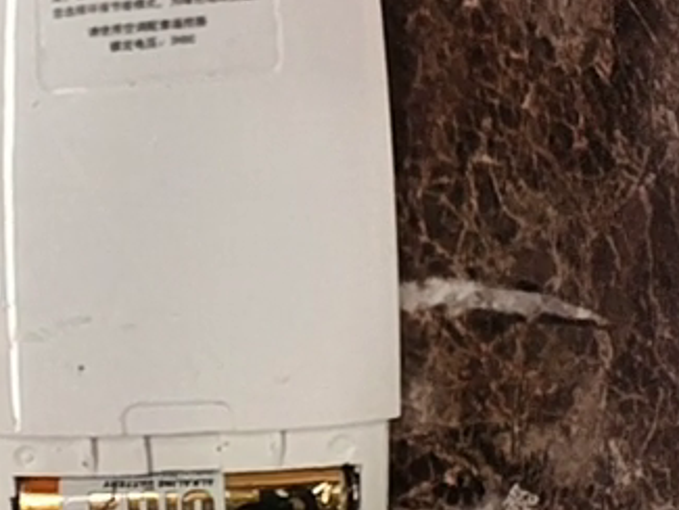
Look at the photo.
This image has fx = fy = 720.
Q1. Could you tell me how far apart the surface at (76, 379) and the surface at (523, 481) really are? Report lengths in centimeters.
A1. 7.0

Q2. the depth at the surface at (76, 379)? Report lengths in centimeters.
A2. 7.9

Q3. If I'm looking through this camera, how far away is the surface at (9, 396)? Report lengths in centimeters.
A3. 7.8

Q4. Could you estimate how far the surface at (343, 283) is from the camera? Report lengths in centimeters.
A4. 8.4

Q5. If I'm looking through this camera, how far away is the surface at (523, 481)? Report lengths in centimeters.
A5. 10.8

Q6. distance the surface at (462, 76) and the surface at (326, 147)
Report lengths in centimeters.
A6. 3.1

Q7. Estimate depth: the surface at (326, 147). Report lengths in centimeters.
A7. 8.2

